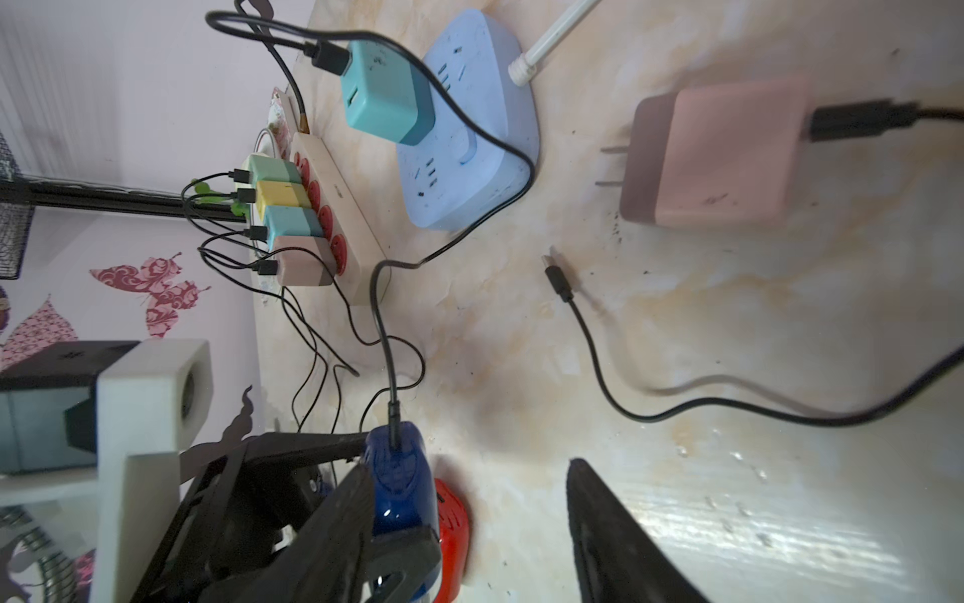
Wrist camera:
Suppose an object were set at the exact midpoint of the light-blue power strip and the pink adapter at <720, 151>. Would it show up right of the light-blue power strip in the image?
yes
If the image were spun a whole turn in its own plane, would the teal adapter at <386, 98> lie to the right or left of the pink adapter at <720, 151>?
left
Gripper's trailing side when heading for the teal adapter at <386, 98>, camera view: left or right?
right
